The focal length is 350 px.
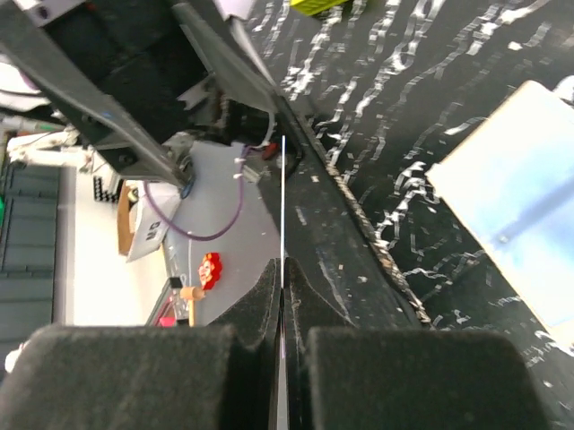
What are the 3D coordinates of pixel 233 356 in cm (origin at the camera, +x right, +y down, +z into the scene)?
(-0.6, 1.5, 3.7)

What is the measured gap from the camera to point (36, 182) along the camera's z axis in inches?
98.88

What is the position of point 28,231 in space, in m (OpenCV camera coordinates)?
(-1.679, 0.084, 2.252)

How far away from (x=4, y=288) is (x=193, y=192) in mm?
1888

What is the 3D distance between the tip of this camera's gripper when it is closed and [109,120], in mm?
109

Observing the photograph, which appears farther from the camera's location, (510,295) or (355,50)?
(355,50)

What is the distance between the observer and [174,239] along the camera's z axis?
2.909ft

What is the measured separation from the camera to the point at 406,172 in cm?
34.1

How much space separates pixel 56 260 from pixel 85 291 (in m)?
0.285

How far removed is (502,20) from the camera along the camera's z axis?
0.914ft

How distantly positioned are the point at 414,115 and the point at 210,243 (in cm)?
48.6

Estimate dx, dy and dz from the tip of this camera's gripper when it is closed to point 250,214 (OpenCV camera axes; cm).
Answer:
(-5.9, -2.6, 43.3)

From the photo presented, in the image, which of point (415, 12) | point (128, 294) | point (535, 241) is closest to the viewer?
point (535, 241)

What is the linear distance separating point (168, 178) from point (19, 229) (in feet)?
8.678

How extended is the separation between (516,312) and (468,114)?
6.42 inches

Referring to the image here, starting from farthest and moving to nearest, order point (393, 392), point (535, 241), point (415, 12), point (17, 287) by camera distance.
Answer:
point (17, 287)
point (415, 12)
point (535, 241)
point (393, 392)

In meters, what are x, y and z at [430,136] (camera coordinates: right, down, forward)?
(0.132, -0.076, 0.323)

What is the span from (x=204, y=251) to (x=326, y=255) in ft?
1.213

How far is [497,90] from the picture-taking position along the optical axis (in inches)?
10.93

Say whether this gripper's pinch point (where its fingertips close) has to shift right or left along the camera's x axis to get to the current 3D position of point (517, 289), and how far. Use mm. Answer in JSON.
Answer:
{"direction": "right", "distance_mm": 168}

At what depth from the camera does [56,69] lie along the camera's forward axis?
17.0cm

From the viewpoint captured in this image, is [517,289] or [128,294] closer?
[517,289]

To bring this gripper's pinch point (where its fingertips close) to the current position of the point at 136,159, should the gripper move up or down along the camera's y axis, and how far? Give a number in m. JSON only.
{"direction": "up", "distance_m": 0.055}

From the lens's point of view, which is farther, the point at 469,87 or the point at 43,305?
the point at 43,305

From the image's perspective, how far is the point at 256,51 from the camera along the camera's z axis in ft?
1.992

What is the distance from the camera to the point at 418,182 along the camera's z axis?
33.0 centimetres

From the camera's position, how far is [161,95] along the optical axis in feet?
0.725
